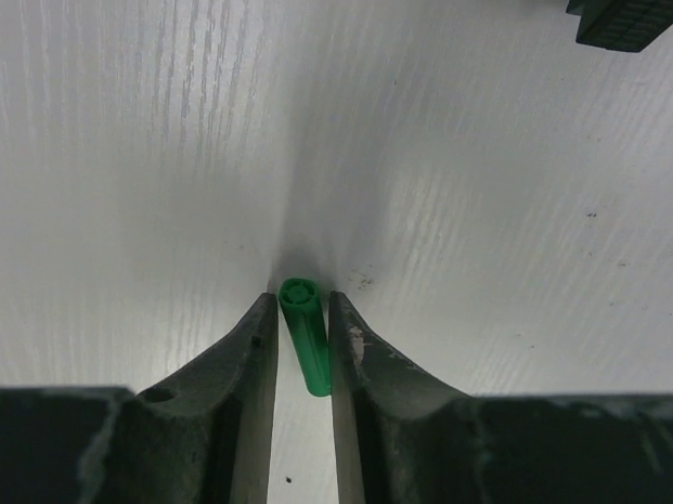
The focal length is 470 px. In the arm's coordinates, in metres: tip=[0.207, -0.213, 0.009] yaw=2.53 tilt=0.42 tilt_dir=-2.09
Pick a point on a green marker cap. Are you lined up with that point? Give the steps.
Green marker cap: pixel (307, 341)
Going straight down, the gripper lands at: (301, 303)
Error right in the image ≈ 0.002 m
Error up in the image ≈ -0.010 m
Image right, in the arm's axes = (cos(yaw), sin(yaw)) = (cos(2.53), sin(2.53)) = (-0.819, 0.574)
Image up, in the arm's axes = (-sin(yaw), cos(yaw)) = (-0.574, -0.819)
Move = error right · image right + error up · image up = 0.002 · (-0.819, 0.574) + (-0.010) · (-0.574, -0.819) = (0.004, 0.009) m
Goal = tip + move = (0.207, -0.213) + (0.004, 0.009) = (0.211, -0.204) m
Distance to move = √(0.004² + 0.009²) = 0.010 m
Lined up (within 0.02 m)? 0.010 < 0.02, so yes
